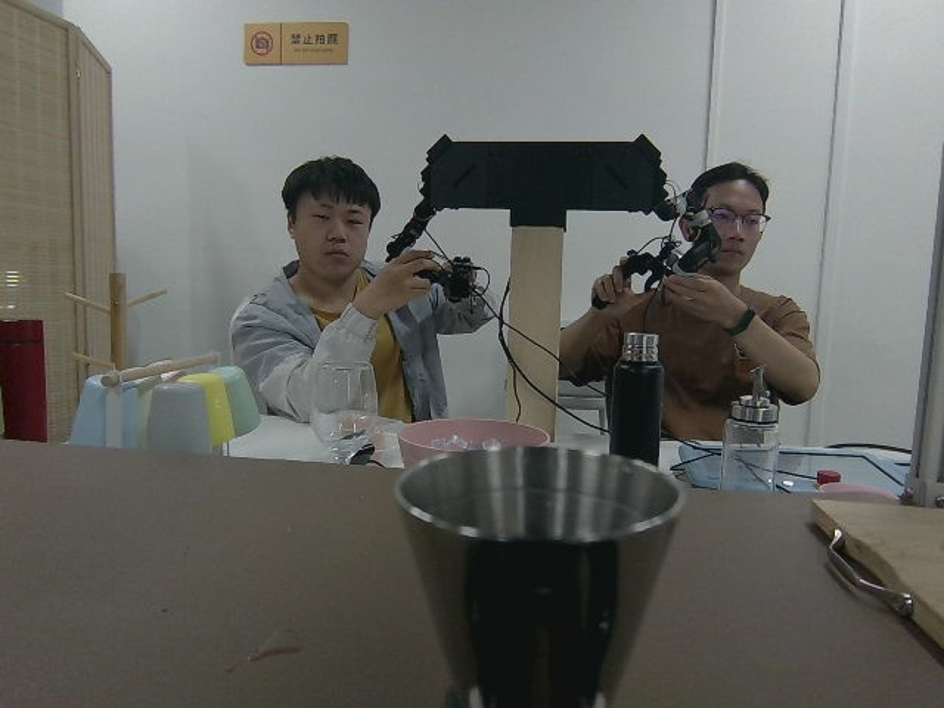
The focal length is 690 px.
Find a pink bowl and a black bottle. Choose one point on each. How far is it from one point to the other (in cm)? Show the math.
Pink bowl: at (477, 431), depth ≈ 95.7 cm
Black bottle: at (634, 406), depth ≈ 95.8 cm
Offset across the image ≈ 22.3 cm
Depth offset = 95.8 - 95.7 = 0.1 cm
Total distance = sqrt(offset across the image^2 + depth offset^2) = sqrt(22.3^2 + 0.1^2) = 22.3 cm
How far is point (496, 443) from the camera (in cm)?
93.6
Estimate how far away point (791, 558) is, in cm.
49.0
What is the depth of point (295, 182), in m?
1.466
